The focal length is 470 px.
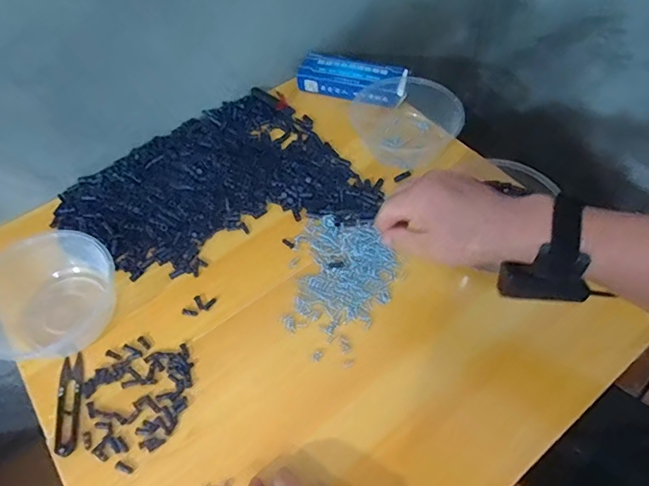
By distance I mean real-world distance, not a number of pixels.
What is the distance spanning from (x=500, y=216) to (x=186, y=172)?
0.39 m

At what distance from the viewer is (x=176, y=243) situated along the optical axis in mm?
563

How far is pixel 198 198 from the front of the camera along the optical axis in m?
0.57

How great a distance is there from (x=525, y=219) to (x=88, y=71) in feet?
1.64

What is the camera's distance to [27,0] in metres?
0.47

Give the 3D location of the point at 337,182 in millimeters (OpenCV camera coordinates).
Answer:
(17, -77, 601)

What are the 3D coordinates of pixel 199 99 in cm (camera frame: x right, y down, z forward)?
(-17.7, -20.3, 66.3)

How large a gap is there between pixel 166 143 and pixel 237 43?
0.17 meters

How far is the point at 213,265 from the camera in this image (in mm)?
550

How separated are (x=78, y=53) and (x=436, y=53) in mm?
656

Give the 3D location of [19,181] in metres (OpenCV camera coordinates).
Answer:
(-0.377, -0.076, 0.581)

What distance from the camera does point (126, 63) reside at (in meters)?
0.56

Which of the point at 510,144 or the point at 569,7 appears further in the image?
the point at 510,144

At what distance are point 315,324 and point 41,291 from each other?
0.32 m

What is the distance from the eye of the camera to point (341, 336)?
0.49m

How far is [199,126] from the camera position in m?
0.67

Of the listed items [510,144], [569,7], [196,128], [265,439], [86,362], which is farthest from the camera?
[510,144]

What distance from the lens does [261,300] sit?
52.2 centimetres

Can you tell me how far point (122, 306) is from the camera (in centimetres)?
52.6

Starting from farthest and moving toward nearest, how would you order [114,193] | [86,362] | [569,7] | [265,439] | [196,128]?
[569,7] → [196,128] → [114,193] → [86,362] → [265,439]

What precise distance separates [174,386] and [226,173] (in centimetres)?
26.2

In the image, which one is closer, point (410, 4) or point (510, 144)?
point (410, 4)
